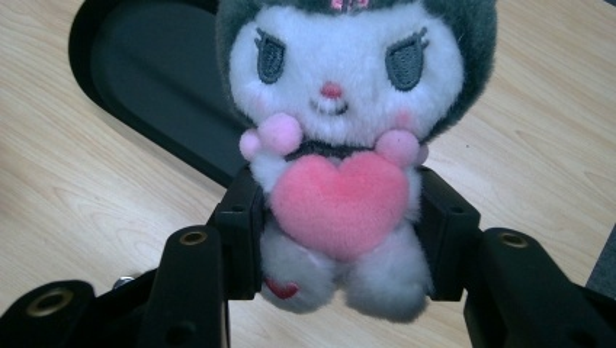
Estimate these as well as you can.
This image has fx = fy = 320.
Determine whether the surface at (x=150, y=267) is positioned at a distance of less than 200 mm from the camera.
No.

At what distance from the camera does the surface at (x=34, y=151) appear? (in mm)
Around 307 mm.

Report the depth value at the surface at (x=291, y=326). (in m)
About 0.288 m.

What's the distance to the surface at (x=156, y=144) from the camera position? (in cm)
The surface at (x=156, y=144) sits about 30.8 cm away.

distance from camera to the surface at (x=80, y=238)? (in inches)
11.7 in, roughly.

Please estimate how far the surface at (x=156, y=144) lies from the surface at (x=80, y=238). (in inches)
roughly 4.5 in

